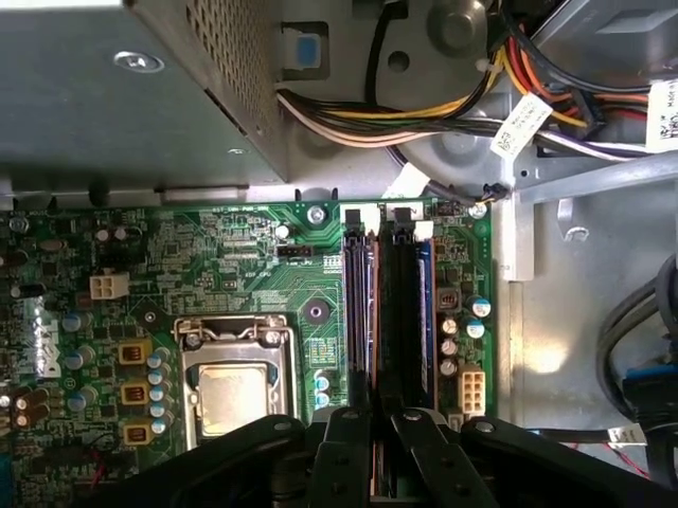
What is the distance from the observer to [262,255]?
0.187 metres

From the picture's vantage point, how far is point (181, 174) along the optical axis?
0.510 ft

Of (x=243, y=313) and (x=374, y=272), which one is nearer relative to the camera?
(x=374, y=272)

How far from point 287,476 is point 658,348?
20.1 cm

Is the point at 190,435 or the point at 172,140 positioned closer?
the point at 172,140

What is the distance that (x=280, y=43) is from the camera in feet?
0.619

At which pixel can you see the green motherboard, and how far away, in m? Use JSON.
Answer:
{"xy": [234, 275], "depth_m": 0.188}

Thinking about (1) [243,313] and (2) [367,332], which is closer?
(2) [367,332]

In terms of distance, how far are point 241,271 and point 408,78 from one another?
11.8 centimetres

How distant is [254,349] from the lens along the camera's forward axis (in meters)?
0.186

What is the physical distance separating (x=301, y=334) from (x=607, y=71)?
0.168 m

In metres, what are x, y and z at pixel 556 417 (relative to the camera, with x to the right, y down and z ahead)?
(0.110, 0.081, 0.210)

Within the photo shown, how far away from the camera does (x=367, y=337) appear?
16.5 centimetres

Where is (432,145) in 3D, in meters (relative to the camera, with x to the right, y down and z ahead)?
(0.044, -0.053, 0.196)

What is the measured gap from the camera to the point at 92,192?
7.59 inches

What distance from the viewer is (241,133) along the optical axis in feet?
0.333

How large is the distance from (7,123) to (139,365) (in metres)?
0.129

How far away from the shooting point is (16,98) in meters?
0.071
